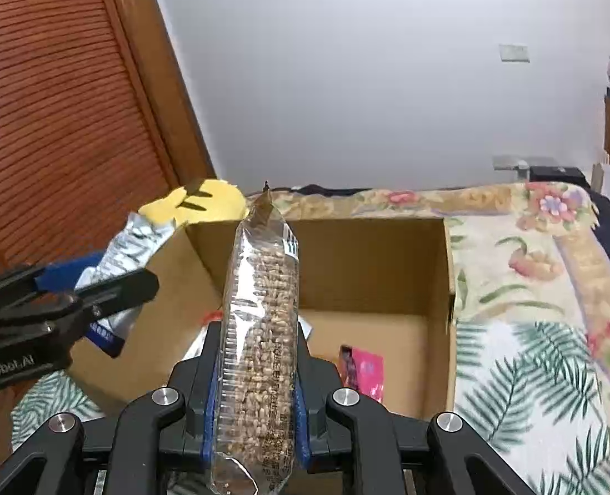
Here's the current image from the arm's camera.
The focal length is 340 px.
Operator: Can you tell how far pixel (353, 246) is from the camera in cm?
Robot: 35.0
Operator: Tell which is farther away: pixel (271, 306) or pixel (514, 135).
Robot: pixel (514, 135)
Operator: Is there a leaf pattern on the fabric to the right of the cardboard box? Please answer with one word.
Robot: Yes
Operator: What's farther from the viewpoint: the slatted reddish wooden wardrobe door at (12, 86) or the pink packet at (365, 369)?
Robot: slatted reddish wooden wardrobe door
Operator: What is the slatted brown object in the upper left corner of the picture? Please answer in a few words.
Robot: A louvred wooden door
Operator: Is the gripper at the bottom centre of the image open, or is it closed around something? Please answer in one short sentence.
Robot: The gripper is closed around a clear plastic package.
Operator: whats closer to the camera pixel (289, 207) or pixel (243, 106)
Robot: pixel (289, 207)
